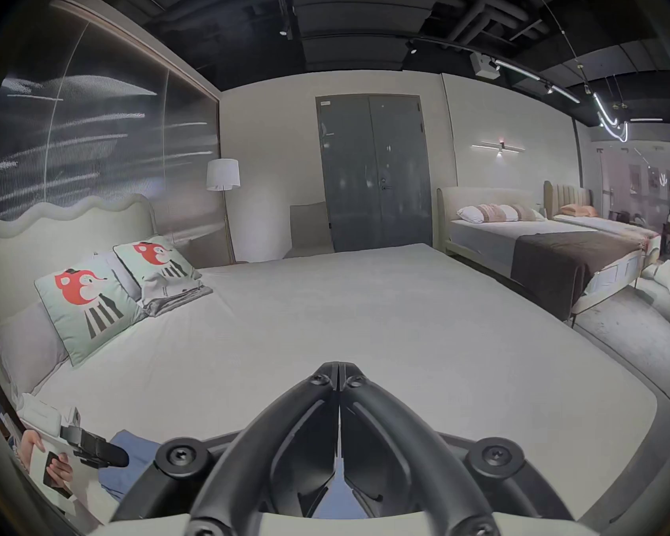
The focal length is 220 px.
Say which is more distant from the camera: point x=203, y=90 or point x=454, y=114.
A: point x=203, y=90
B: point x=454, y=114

B

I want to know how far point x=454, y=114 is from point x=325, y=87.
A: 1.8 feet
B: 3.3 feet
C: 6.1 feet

C

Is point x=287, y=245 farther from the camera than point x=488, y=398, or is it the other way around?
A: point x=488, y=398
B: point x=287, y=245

B

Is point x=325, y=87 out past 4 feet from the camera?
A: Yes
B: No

A

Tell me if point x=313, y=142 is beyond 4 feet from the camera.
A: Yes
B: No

A

